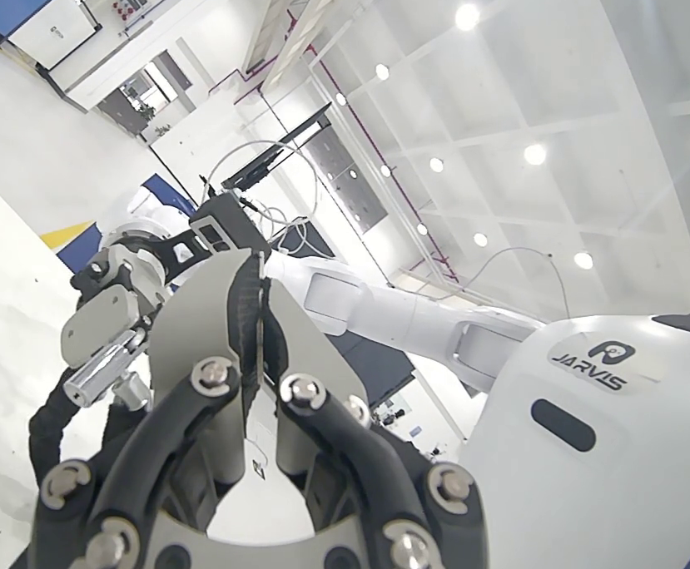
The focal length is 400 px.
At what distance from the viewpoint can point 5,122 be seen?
2.494 meters

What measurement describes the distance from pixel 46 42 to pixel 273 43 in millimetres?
3788

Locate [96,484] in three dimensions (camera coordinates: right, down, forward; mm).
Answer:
(-47, 38, 67)

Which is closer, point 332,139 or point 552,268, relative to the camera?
point 552,268

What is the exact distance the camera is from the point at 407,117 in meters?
6.177

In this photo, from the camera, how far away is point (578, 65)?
364.4 cm

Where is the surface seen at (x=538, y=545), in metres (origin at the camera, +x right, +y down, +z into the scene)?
(0.166, 0.223, 0.366)

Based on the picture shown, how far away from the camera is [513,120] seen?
15.159 ft

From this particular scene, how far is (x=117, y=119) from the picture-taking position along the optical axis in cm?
579.1

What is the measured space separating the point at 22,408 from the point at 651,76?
419.3cm

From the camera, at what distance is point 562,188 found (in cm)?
469.4

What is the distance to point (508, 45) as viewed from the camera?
4056mm

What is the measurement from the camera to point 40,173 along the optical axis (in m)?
2.517

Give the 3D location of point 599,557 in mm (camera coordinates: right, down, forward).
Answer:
(199, 213, 335)

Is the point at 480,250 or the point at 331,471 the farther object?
the point at 480,250

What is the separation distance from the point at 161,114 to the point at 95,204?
3734 mm

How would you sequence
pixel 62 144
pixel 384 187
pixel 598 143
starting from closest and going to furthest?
1. pixel 62 144
2. pixel 598 143
3. pixel 384 187

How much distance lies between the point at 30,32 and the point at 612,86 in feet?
18.805

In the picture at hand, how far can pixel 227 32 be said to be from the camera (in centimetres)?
640.3

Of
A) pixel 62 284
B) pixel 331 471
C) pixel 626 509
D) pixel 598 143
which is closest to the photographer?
pixel 331 471

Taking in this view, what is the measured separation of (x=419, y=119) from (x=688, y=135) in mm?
3305

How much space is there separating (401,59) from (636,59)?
2.914 metres

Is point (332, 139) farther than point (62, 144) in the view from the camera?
Yes
